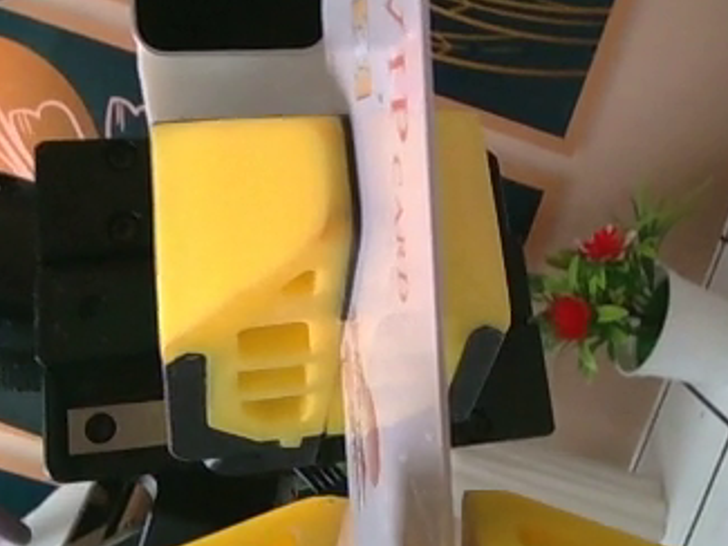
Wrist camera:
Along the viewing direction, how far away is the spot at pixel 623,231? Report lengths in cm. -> 52.4 centimetres
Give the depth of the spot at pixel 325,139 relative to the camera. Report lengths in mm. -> 110 millimetres
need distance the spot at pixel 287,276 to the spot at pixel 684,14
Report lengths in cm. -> 61.7 centimetres
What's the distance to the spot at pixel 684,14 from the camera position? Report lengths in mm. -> 643 millimetres
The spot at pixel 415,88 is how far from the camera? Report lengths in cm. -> 7.5 centimetres
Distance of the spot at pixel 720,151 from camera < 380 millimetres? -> nope
